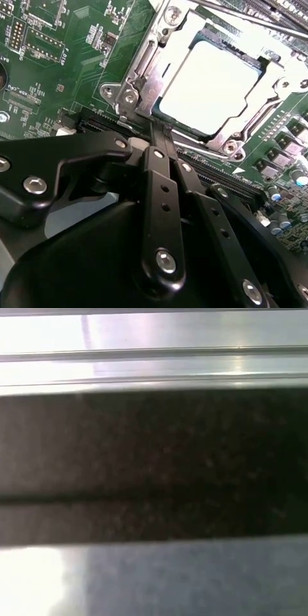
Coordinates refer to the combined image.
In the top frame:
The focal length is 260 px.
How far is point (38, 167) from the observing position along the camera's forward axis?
76mm

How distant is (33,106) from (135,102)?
64 millimetres

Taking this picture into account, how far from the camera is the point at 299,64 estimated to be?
0.453 feet

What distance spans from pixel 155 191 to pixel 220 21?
91 millimetres

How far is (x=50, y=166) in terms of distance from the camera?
3.08 inches

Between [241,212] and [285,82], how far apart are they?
0.078 m

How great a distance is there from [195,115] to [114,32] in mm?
62

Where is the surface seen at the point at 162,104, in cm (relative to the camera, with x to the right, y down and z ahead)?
(0.4, -2.7, 14.3)

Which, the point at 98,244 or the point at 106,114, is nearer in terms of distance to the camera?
the point at 98,244

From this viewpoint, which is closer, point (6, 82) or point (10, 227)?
point (10, 227)

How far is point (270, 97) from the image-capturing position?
0.479 ft

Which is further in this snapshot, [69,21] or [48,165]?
[69,21]

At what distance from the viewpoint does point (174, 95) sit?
139 mm

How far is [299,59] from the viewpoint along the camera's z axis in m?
0.134

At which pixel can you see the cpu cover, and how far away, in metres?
(146, 64), 0.132 metres

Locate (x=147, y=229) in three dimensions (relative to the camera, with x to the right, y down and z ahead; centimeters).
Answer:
(-0.2, 2.1, 7.0)

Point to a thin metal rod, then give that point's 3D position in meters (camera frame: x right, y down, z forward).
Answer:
(273,25), at (0.058, -0.062, 0.126)

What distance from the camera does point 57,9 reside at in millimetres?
122

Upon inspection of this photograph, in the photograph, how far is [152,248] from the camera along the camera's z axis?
0.065m
